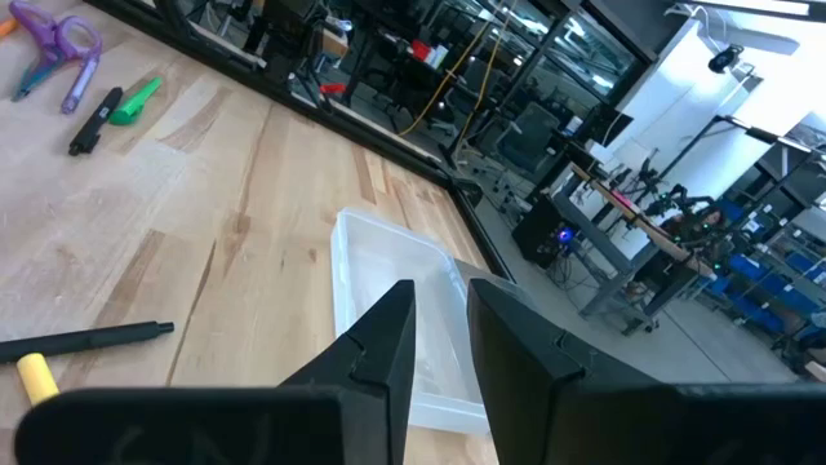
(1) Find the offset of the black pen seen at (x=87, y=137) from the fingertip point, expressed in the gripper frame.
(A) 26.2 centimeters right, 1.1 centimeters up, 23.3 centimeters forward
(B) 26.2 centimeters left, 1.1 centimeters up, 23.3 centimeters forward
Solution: (B) 26.2 centimeters left, 1.1 centimeters up, 23.3 centimeters forward
